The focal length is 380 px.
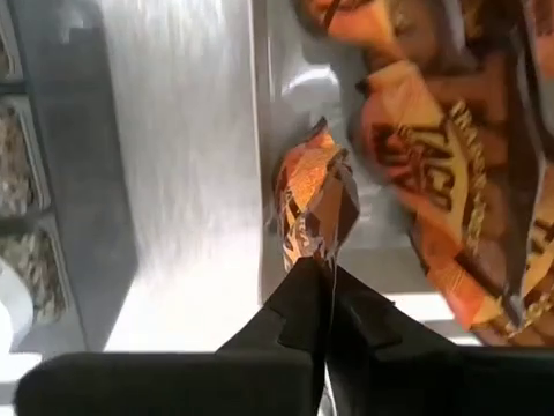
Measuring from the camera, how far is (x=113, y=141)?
0.676ft

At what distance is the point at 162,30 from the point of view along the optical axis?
0.193 metres

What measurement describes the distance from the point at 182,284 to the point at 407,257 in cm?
14.1

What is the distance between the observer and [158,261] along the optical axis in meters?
0.238

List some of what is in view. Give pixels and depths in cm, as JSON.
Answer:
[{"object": "white tray", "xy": [294, 80], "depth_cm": 19.9}]

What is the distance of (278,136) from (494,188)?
12.2cm

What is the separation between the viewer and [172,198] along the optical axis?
224mm

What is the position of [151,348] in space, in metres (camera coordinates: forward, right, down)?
(0.262, -0.088, 0.098)

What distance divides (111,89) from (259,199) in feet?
0.329

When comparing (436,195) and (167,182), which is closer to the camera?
(436,195)

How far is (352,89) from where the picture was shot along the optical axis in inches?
7.91

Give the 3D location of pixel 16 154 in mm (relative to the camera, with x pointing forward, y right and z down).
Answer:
(124, -86, -18)

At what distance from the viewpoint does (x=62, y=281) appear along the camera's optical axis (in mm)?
143

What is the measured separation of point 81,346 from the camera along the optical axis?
0.153 meters

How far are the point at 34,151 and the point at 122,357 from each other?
12.3 centimetres

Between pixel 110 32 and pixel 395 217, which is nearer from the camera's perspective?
pixel 110 32

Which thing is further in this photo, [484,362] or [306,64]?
[306,64]

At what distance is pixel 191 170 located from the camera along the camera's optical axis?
21.8 centimetres
